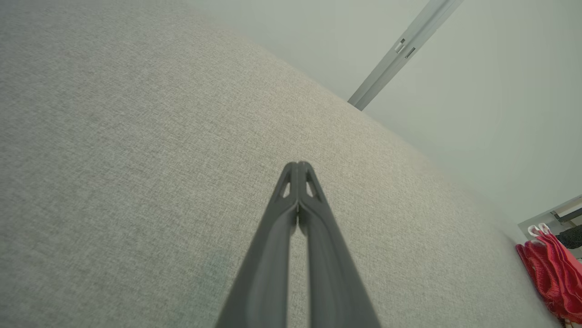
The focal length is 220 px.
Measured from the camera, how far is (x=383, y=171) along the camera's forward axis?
0.309 metres

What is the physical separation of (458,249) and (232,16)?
77.4 cm

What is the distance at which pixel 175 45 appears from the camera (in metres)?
0.266

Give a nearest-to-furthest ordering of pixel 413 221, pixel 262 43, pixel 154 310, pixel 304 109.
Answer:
1. pixel 154 310
2. pixel 413 221
3. pixel 304 109
4. pixel 262 43

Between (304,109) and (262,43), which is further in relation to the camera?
(262,43)

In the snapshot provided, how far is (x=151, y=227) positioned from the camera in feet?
0.451

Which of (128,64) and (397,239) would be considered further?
(397,239)

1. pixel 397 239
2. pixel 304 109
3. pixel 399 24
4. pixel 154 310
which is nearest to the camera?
pixel 154 310

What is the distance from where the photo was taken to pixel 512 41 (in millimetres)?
582

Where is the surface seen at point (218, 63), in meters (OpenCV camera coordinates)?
(-0.096, -0.118, 0.284)

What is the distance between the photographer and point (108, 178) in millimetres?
141

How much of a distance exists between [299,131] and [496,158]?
914 mm

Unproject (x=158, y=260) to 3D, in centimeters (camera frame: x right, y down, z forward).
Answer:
(-8.1, 6.4, 13.0)

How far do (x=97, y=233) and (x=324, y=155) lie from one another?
0.213m

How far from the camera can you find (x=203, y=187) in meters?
0.168

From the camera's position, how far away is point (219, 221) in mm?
159

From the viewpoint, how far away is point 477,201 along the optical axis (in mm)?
455

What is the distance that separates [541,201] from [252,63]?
1.266 metres

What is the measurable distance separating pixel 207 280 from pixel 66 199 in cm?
9.7

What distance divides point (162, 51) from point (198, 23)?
0.425ft

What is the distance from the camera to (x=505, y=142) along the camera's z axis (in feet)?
2.482

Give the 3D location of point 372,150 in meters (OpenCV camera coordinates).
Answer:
(0.121, -0.007, 0.336)

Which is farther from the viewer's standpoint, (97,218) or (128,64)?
(128,64)
